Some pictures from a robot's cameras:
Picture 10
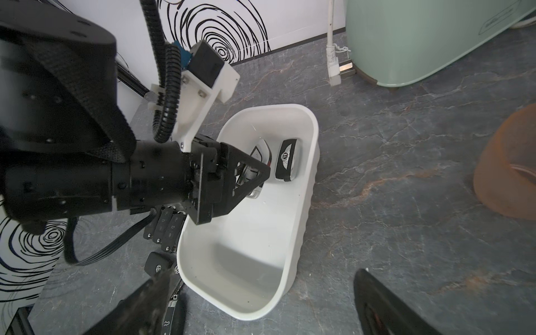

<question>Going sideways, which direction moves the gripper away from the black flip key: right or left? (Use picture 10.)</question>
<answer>right</answer>
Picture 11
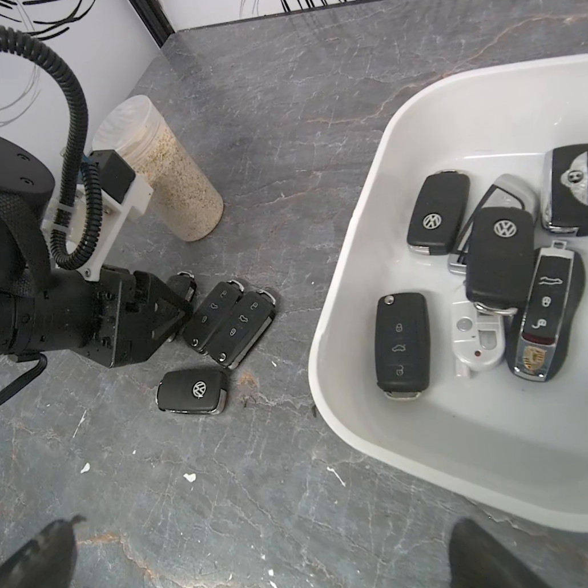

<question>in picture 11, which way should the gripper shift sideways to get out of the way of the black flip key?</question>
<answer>left</answer>
